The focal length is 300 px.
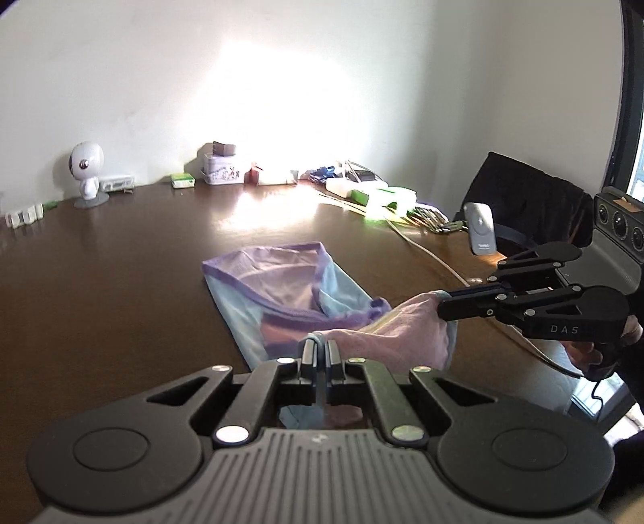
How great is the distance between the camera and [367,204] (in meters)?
0.63

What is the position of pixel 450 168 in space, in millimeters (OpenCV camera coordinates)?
(540, -436, 1134)

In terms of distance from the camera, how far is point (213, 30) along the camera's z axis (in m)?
0.49

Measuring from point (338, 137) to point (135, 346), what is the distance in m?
0.78

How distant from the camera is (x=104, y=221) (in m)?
0.43

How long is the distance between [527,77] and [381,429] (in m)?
1.39

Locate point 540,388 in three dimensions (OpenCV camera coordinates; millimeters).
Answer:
(245, 130, 253)

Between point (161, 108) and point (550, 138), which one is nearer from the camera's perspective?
point (161, 108)

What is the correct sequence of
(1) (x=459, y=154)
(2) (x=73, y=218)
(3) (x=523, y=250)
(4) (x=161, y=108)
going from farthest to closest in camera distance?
(1) (x=459, y=154) > (3) (x=523, y=250) > (4) (x=161, y=108) > (2) (x=73, y=218)

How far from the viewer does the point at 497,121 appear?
101.9 cm

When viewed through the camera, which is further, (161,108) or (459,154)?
(459,154)

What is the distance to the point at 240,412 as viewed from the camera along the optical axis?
66 millimetres

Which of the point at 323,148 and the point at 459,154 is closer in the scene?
the point at 323,148

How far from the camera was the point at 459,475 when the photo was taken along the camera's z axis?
45 mm

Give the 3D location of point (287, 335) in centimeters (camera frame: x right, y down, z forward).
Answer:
(-3.0, 5.5, 25.7)

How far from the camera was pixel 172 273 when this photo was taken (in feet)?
1.11

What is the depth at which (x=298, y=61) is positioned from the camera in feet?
2.10

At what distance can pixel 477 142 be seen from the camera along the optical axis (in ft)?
3.75

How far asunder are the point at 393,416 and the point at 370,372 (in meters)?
0.03

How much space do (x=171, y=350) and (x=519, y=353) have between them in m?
0.38

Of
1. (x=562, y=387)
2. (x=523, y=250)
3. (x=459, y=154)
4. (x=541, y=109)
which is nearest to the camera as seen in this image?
(x=562, y=387)

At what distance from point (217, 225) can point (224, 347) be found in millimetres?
266

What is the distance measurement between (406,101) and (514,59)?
0.63 m
